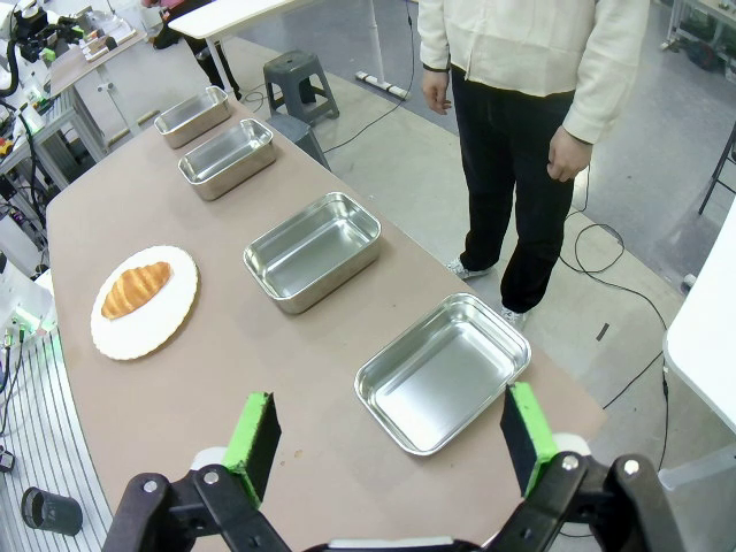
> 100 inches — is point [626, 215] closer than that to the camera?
Yep
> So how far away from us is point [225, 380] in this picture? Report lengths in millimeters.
535 millimeters, roughly.
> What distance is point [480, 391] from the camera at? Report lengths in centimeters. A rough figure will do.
Its depth is about 47 centimeters.
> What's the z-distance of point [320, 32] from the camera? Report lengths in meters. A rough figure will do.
Its depth is about 3.32 meters.
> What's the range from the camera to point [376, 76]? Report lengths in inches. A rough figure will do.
Somewhere near 104 inches.
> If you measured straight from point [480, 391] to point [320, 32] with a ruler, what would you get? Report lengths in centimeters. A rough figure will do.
Looks like 380 centimeters.
